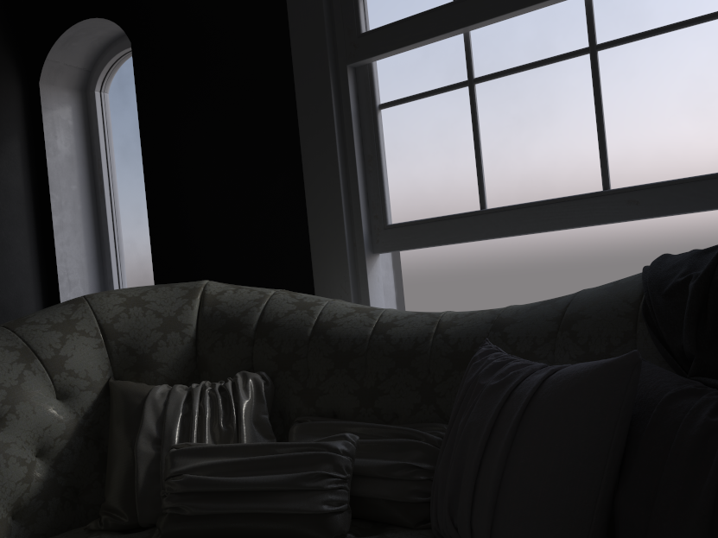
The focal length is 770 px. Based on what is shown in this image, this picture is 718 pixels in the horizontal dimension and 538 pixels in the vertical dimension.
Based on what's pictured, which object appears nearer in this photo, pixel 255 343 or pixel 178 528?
pixel 178 528

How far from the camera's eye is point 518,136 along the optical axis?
2619mm

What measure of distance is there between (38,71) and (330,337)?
2941 millimetres

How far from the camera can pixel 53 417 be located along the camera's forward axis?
7.33ft

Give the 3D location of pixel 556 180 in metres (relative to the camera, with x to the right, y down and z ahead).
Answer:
(0.65, -0.29, 2.55)

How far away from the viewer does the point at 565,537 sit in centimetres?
144

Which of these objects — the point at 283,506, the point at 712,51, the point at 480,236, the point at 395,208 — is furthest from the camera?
the point at 395,208

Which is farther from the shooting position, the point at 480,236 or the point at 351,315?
the point at 480,236

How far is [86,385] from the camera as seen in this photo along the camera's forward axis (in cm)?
233

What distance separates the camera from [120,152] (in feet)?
14.6

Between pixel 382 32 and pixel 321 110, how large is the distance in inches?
14.5

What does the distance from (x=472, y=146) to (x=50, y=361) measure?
157cm

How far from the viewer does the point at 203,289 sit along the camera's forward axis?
8.55 feet

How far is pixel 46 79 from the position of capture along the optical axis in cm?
433

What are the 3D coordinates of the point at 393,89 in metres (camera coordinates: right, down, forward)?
(0.13, -0.67, 2.90)

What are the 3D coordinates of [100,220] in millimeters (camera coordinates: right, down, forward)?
(-1536, -288, 4519)

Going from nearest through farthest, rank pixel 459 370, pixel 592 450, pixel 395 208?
pixel 592 450
pixel 459 370
pixel 395 208

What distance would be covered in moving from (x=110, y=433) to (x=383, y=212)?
1.28m

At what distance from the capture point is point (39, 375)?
2256mm

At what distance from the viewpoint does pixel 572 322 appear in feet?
6.23

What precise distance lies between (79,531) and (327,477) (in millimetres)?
801

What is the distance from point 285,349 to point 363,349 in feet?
0.88

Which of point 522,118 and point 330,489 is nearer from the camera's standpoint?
point 330,489
